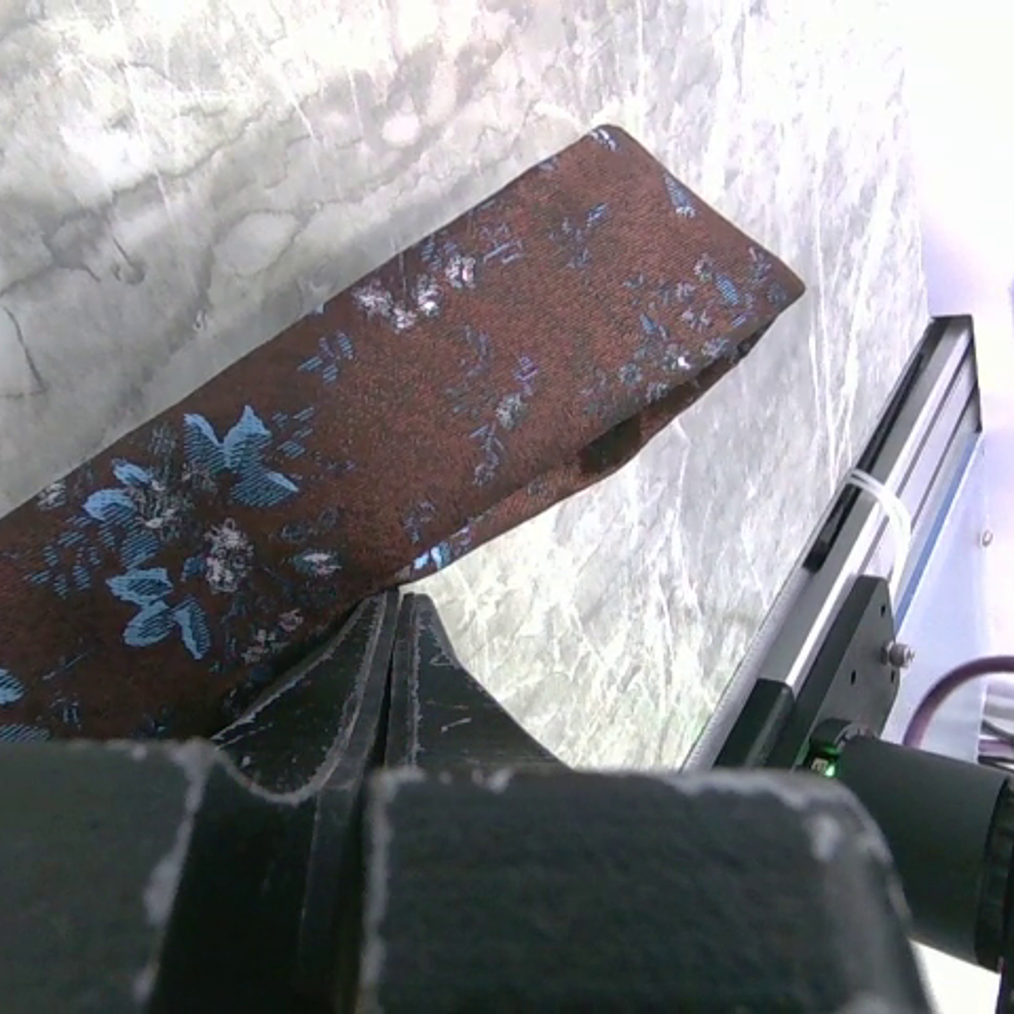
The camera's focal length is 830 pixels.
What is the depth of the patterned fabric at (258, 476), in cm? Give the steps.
Actual size ≈ 3.9 cm
Edge pixels: (201, 389), (346, 612)
Size in pixels = √((346 - 201)² + (612 - 389)²) = 266 px
Distance = focal length · actual size / size in pixels = 830 · 3.9 / 266 = 12.2 cm
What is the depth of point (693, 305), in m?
0.133
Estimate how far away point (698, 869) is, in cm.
3.1
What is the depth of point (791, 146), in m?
0.269
